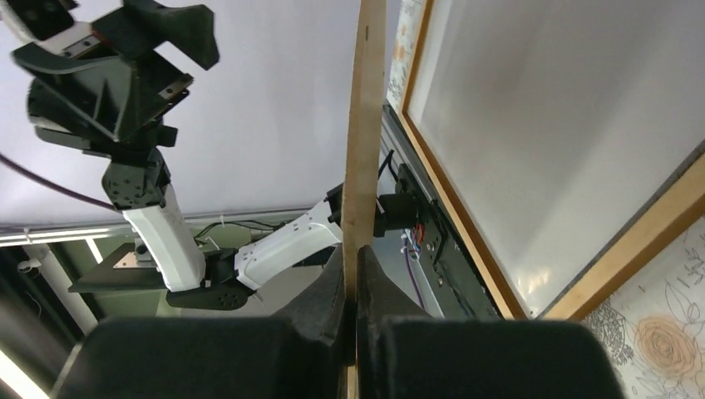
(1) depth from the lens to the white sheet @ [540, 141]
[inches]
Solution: 13 inches
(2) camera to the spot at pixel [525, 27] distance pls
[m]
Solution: 0.34 meters
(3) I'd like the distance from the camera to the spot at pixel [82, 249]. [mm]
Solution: 2658 millimeters
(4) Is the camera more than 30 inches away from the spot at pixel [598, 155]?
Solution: Nope
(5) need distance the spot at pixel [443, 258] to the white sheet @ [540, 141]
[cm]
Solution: 25 centimeters
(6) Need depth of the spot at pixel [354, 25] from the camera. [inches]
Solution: 27 inches
